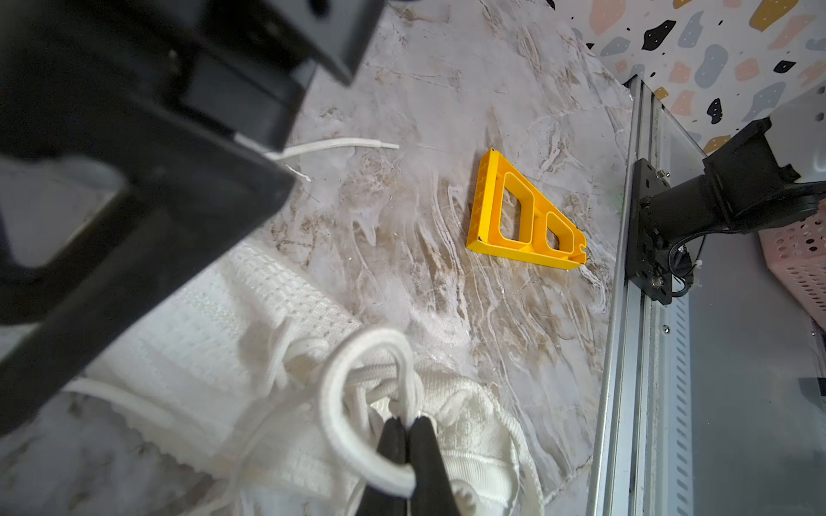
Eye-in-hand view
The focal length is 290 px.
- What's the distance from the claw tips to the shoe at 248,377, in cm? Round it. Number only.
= 7
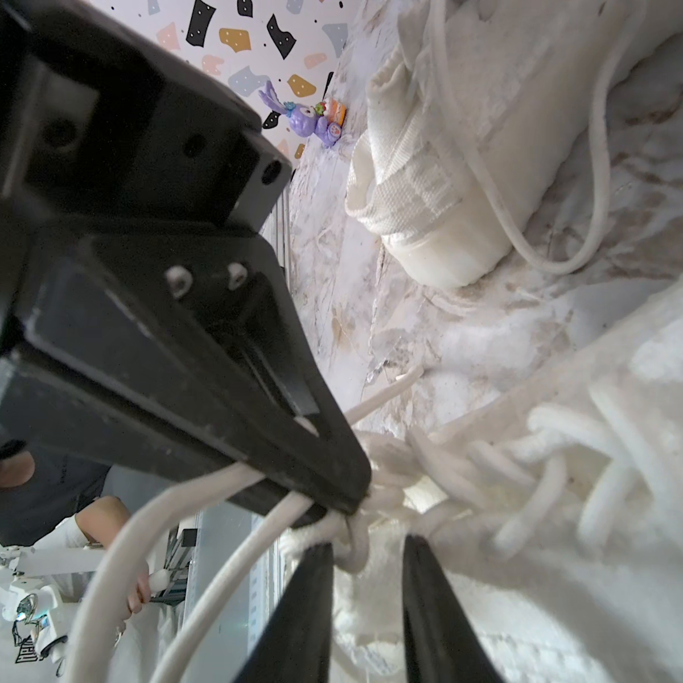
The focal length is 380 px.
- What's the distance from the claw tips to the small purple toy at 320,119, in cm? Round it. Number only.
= 43
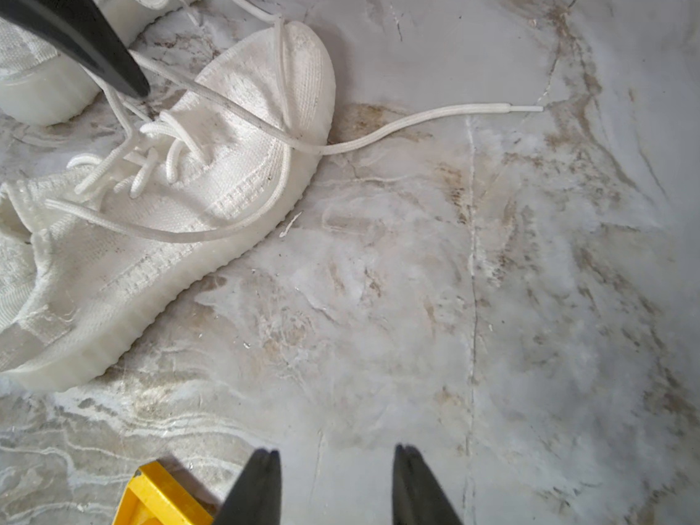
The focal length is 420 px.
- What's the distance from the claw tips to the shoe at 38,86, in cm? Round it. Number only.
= 28
